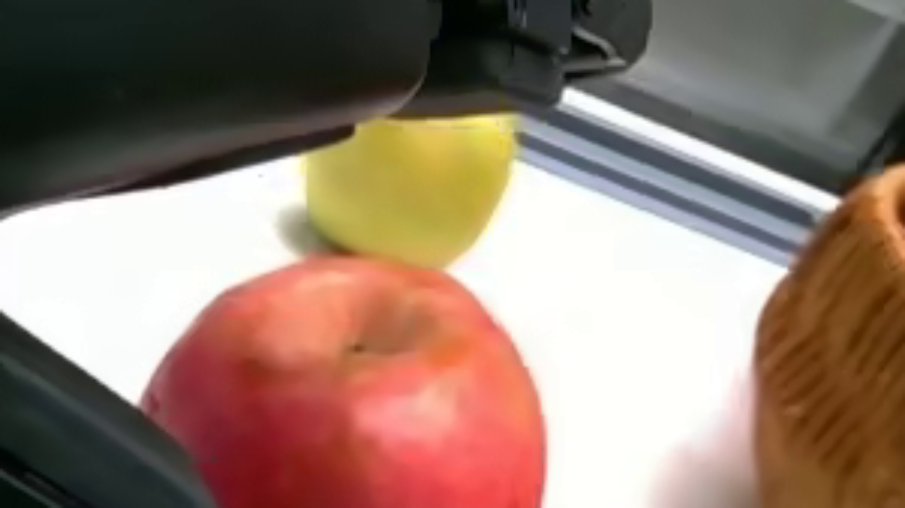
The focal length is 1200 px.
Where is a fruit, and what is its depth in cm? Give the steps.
Pixel: (407, 190)
Endpoints: (308, 192), (503, 192)
Size in pixels = 503 - 308 = 195 px
Real size ≈ 5.4 cm
Depth = focal length * real size / size in pixels = 1200 * 5.4 / 195 = 33.2 cm
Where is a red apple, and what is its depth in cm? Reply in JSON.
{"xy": [353, 407], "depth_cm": 16.9}
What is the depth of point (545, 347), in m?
0.347
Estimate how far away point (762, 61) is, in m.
3.767
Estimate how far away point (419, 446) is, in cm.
16.9
